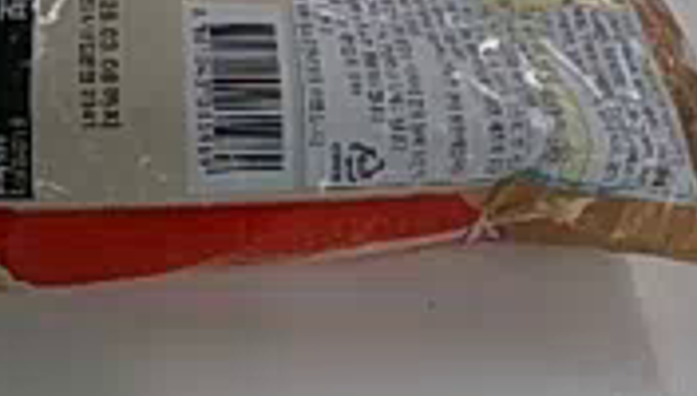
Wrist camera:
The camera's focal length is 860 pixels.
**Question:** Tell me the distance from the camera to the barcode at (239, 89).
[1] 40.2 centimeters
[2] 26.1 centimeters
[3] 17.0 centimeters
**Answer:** [3] 17.0 centimeters

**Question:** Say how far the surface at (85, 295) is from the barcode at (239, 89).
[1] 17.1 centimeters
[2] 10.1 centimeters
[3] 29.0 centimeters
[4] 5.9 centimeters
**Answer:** [4] 5.9 centimeters

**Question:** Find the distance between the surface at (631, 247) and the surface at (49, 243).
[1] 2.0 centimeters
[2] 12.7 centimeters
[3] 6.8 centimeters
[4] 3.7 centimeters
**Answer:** [2] 12.7 centimeters

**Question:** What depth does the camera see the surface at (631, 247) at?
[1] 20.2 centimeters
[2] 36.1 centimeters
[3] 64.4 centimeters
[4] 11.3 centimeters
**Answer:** [1] 20.2 centimeters

